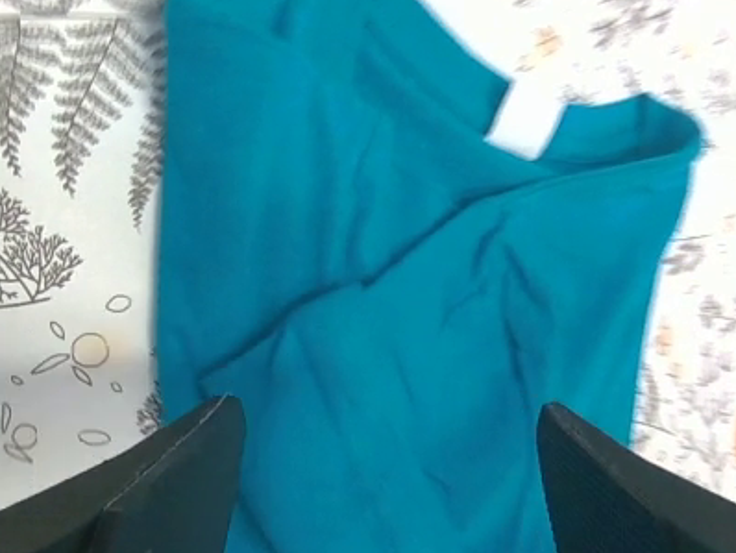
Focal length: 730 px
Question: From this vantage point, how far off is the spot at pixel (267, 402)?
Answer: About 20.5 cm from the camera.

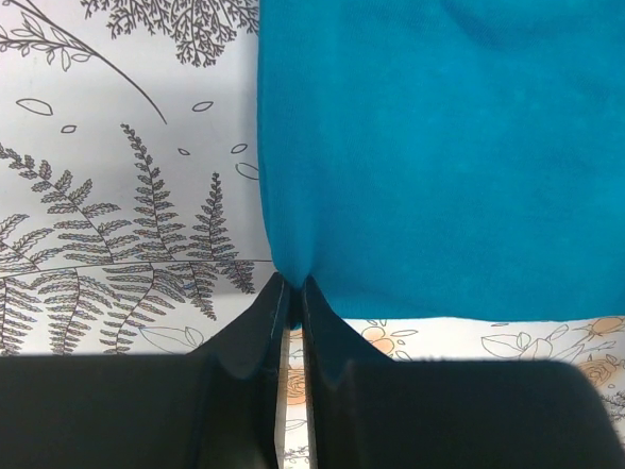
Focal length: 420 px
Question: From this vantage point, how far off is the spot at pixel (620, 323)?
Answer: About 18.9 cm from the camera.

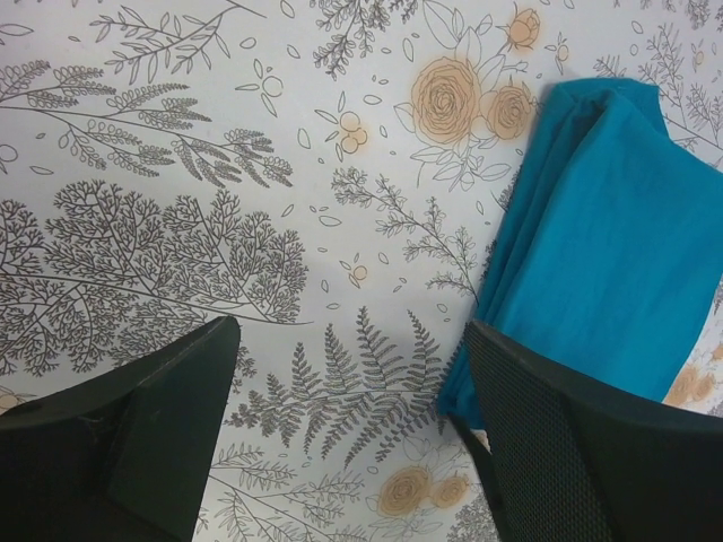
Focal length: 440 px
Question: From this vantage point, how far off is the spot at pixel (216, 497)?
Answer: About 22.9 cm from the camera.

